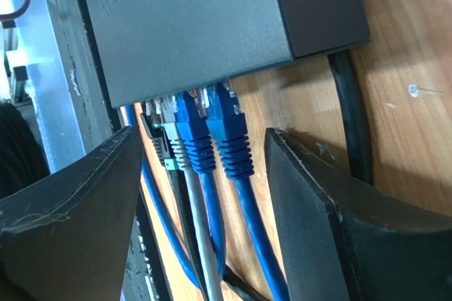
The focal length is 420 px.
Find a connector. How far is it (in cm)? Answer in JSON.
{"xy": [226, 118], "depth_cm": 13.8}
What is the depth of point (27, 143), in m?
0.961
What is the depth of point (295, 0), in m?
0.091
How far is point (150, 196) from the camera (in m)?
0.284
